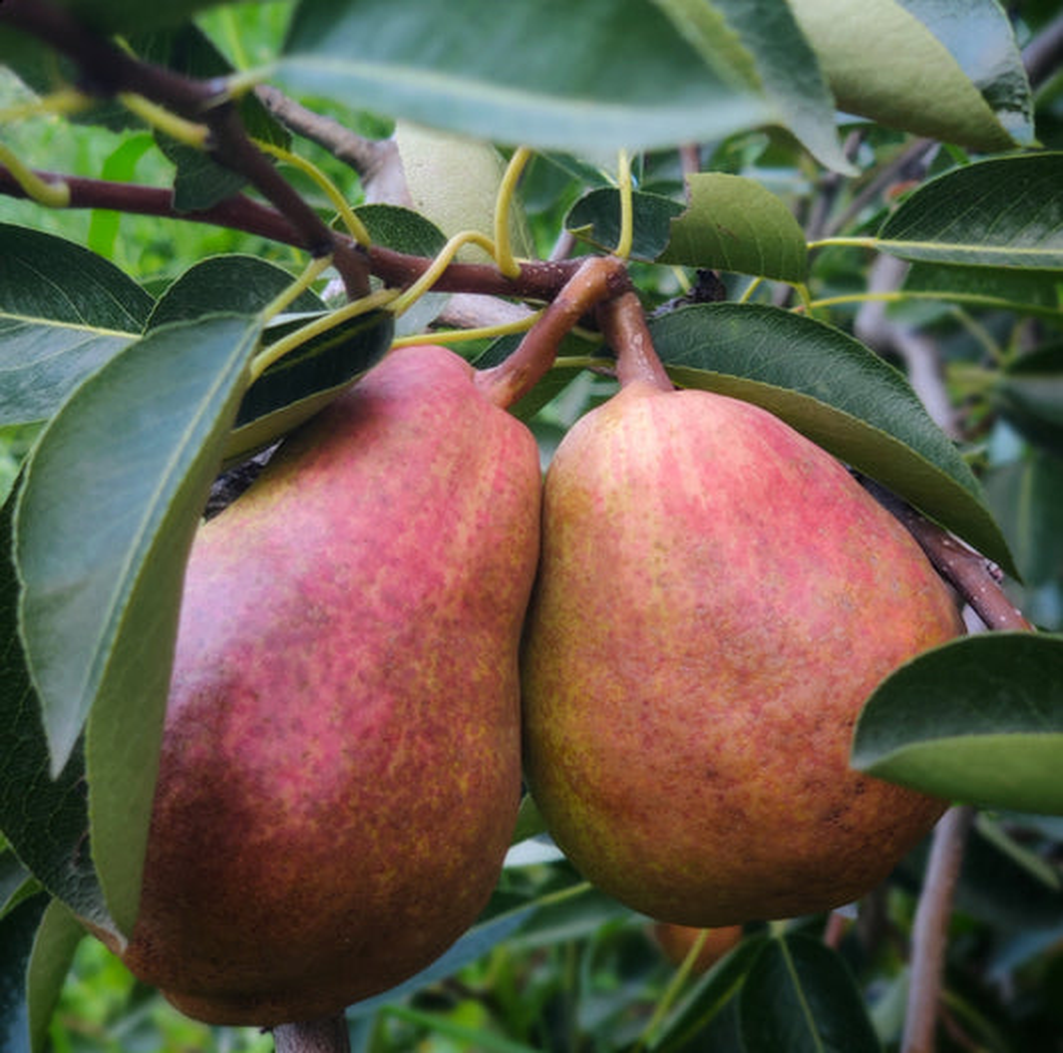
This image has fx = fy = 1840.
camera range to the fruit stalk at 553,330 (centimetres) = 30.8
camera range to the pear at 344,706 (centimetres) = 25.8
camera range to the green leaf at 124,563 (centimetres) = 23.0
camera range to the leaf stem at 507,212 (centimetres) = 30.1
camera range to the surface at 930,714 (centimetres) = 24.8
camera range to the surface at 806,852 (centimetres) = 27.1
